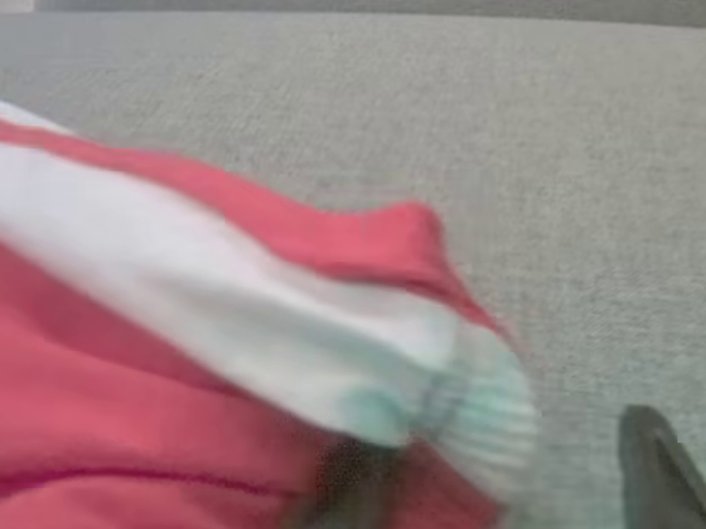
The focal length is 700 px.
the spot at (200, 27) or the spot at (385, 140) farther away: the spot at (200, 27)
camera range to the spot at (263, 94): 8.6 inches
the spot at (265, 113) depth (from camera): 8.2 inches
direct distance the spot at (265, 113)–the spot at (263, 94): 0.5 inches
the spot at (556, 163) distance from the spot at (603, 126): 1.0 inches
estimated 3D distance, the spot at (200, 27) to the spot at (385, 140): 4.2 inches
the spot at (556, 163) depth value: 7.0 inches
distance from camera to the spot at (150, 111): 8.4 inches
